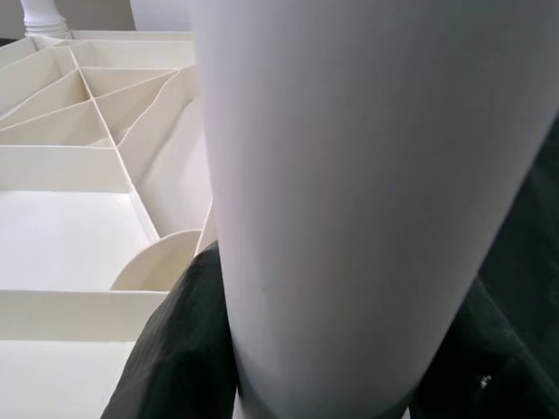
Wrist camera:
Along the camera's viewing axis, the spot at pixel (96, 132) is 26.3 cm out.
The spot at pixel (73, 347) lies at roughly 13.4 cm from the camera.
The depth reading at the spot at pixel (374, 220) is 5.1 cm.
